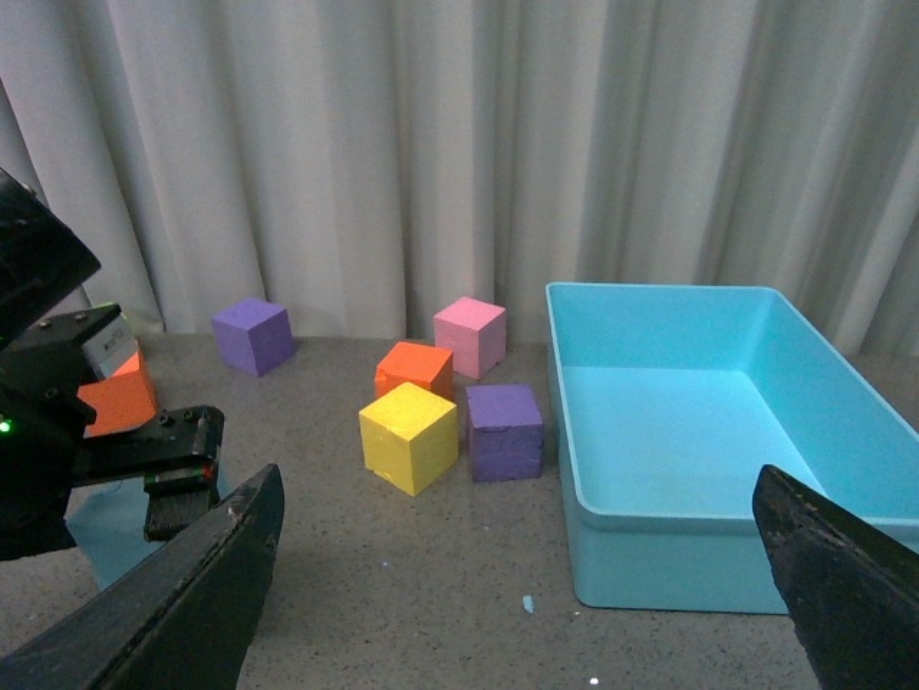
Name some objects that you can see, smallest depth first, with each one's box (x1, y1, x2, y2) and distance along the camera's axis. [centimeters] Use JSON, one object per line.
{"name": "yellow cube", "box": [359, 382, 458, 496], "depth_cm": 45.1}
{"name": "purple cube", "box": [467, 384, 544, 482], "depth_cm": 46.5}
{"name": "orange cube", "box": [375, 341, 454, 401], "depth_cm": 53.5}
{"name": "orange cube", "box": [78, 351, 158, 436], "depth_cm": 54.5}
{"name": "light blue plastic bin", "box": [547, 283, 919, 612], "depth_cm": 59.0}
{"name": "gray curtain", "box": [0, 0, 919, 355], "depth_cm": 60.7}
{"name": "pink cube", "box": [434, 298, 507, 380], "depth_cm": 60.9}
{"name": "purple cube", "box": [211, 298, 294, 377], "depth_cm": 61.6}

